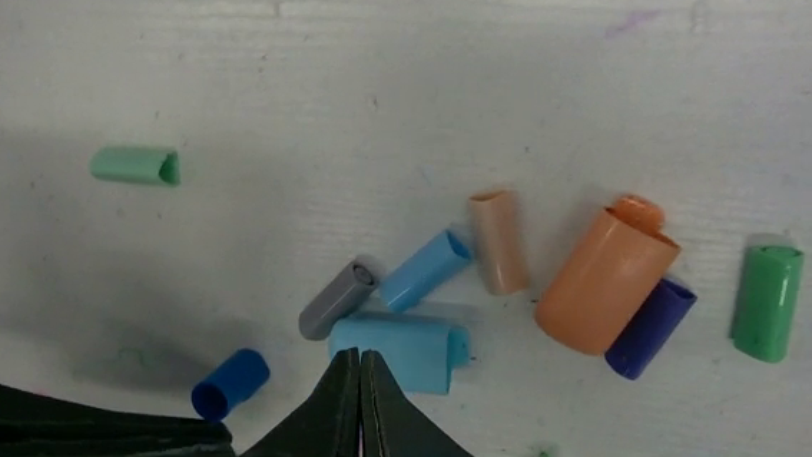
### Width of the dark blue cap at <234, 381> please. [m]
0.015 meters wide.

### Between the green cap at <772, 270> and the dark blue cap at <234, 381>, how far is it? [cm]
That's roughly 17.0 centimeters.

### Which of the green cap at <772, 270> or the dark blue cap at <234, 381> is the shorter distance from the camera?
Going with the green cap.

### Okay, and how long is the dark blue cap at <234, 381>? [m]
It comes to about 0.031 meters.

